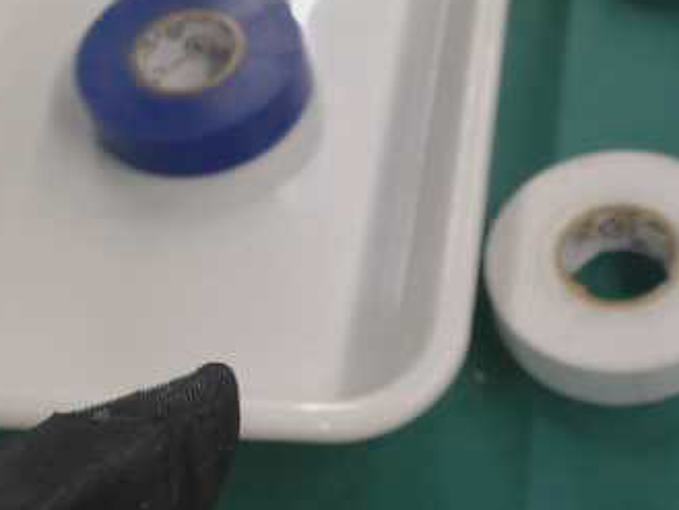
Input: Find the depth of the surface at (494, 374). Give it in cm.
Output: about 37.0 centimetres
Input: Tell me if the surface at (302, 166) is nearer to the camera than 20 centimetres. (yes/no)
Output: no
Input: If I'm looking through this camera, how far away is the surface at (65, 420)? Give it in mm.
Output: about 136 millimetres
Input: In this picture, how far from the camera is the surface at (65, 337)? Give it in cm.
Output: about 40.3 centimetres
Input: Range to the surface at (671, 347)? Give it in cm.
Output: about 34.3 centimetres
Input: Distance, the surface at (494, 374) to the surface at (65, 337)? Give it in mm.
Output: about 131 millimetres
